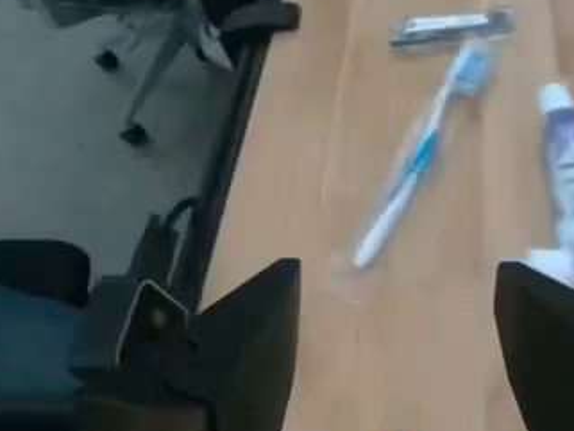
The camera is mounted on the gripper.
<question>Gust hitting the razor at column 453, row 27 on its centre-facing side: would it move left or right in the photo?
A) right
B) left</question>
<answer>A) right</answer>
<question>Hooking the razor at column 453, row 27 and towing it leftward across the picture would take it which way, toward the centre or away from the centre?
A) away from the centre
B) toward the centre</question>
<answer>B) toward the centre</answer>
<question>If pixels are streamed from the bottom row upward, does the razor at column 453, row 27 arrive before the blue toothbrush at column 412, row 170?
A) no
B) yes</question>
<answer>A) no</answer>
